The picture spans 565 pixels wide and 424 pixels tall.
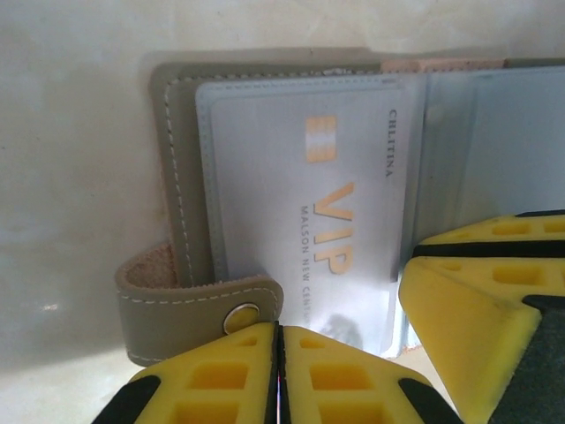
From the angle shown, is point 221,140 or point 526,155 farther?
point 526,155

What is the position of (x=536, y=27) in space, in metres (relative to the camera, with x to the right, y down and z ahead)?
(0.083, -0.060, 0.111)

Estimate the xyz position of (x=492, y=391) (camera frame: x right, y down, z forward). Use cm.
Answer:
(4.7, 3.9, 7.5)

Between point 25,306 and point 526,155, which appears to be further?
point 526,155

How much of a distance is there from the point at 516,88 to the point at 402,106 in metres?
0.047

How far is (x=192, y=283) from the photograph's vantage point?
92 millimetres

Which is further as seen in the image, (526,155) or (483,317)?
(526,155)

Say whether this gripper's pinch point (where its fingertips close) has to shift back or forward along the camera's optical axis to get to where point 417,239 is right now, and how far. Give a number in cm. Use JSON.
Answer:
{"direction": "forward", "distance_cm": 1.9}

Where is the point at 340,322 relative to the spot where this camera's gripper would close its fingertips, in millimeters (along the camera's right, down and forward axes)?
(19, 0, 15)

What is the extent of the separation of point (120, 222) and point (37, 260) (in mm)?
20

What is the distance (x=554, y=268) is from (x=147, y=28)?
0.107 metres

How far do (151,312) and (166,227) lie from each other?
0.072 ft

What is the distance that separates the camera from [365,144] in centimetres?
9.4

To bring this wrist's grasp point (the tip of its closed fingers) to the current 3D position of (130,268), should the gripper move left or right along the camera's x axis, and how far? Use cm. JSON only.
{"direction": "left", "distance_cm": 3.6}

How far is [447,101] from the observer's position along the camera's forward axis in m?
0.101

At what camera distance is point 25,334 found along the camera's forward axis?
0.277 ft

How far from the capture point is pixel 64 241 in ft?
0.266

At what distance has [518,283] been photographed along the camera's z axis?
3.32 inches

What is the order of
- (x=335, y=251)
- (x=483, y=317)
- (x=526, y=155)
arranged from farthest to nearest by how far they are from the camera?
1. (x=526, y=155)
2. (x=335, y=251)
3. (x=483, y=317)

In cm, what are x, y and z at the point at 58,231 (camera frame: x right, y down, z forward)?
(-5.1, 0.4, 8.0)

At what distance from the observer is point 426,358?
0.142m

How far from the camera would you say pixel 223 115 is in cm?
8.0

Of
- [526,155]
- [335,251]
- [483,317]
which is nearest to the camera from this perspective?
[483,317]

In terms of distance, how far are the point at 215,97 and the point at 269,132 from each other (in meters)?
0.015

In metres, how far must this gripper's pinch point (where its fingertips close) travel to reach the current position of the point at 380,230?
0.044

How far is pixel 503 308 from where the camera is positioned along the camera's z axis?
0.228ft

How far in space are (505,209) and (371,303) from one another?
2.50 inches
